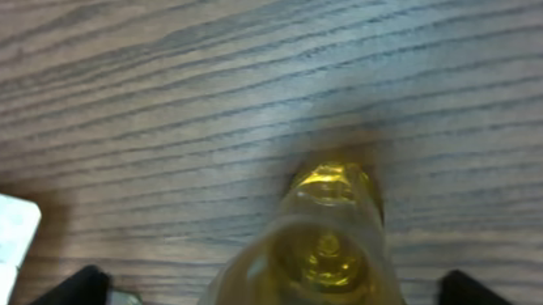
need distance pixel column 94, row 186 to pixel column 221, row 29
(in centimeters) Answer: 10.2
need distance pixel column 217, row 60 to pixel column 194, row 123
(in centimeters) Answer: 3.2
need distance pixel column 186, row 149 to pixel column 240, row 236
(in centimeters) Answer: 4.9
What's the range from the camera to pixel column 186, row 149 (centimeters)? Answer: 20.7
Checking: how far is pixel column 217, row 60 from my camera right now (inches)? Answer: 7.9
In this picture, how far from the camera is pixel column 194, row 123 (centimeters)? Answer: 20.5
